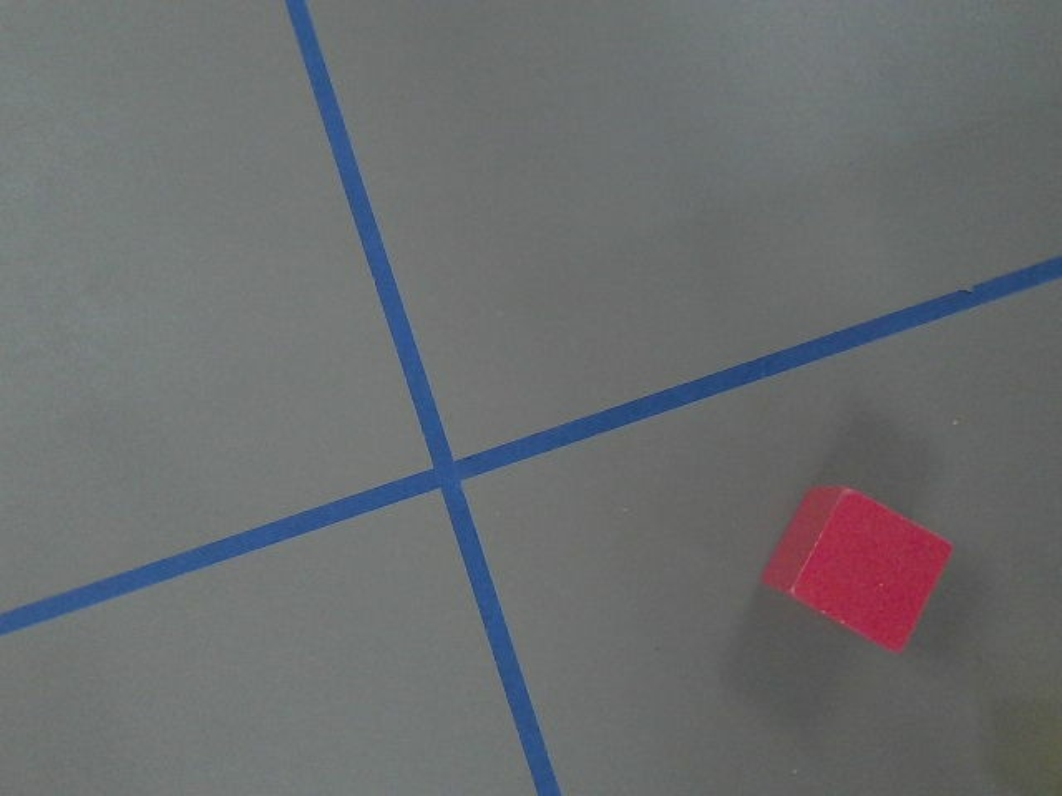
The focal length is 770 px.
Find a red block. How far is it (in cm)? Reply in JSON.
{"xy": [853, 559], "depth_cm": 31.8}
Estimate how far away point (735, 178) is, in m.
0.384
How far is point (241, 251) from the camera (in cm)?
38.8
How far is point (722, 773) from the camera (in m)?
0.356
